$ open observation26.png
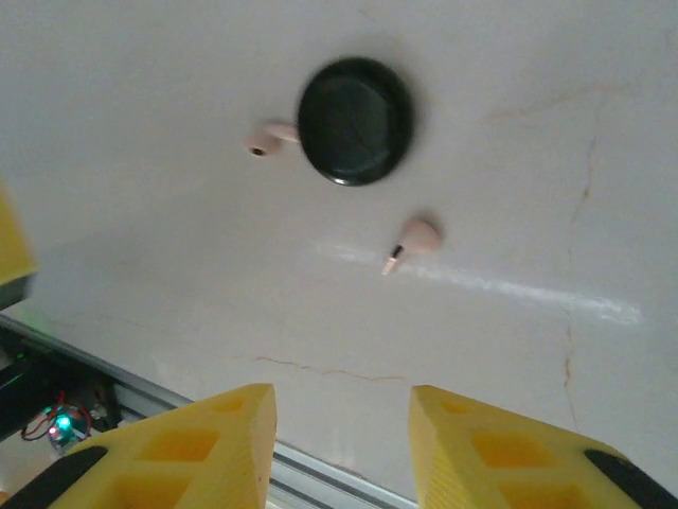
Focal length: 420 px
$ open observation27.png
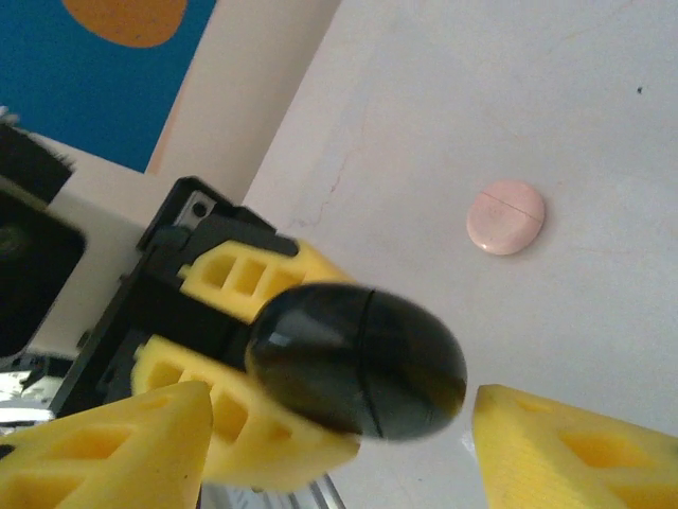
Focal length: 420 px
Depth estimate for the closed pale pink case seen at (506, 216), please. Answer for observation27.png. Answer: ~0.259 m
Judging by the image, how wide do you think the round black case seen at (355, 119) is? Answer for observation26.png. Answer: ~0.047 m
